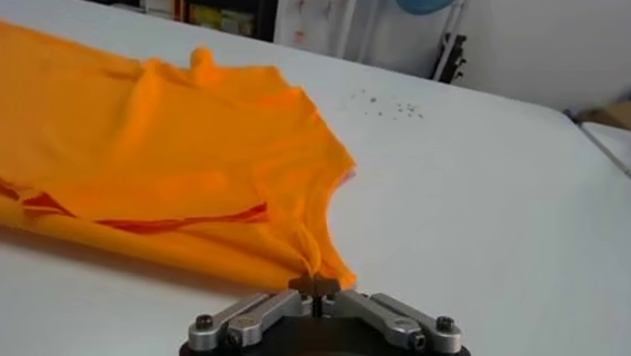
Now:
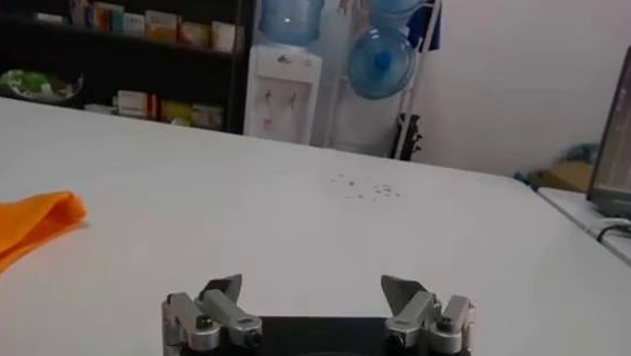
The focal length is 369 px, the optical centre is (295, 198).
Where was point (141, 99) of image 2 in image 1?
[169, 1]
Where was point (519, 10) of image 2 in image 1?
out of view
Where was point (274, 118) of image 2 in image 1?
[307, 30]
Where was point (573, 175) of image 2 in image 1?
[629, 114]
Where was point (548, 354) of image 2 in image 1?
[544, 285]
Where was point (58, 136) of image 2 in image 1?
[72, 29]
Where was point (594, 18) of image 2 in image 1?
out of view
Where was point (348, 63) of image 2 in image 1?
out of view
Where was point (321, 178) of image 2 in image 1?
[341, 92]
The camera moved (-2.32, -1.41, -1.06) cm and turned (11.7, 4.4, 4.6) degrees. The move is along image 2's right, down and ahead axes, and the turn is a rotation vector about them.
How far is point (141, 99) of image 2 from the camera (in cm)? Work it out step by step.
In image 1: (169, 1)
Lens distortion: small
Without the rotation = (169, 1) rotated by (-11.7, -4.4, -4.6) degrees = (136, 96)
Disparity in x = 136 - 141 = -5 px, too small to triangulate
Estimated depth: about 180.7 cm
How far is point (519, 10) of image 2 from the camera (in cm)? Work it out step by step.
In image 1: out of view, so can't triangulate
Estimated depth: about 167.5 cm
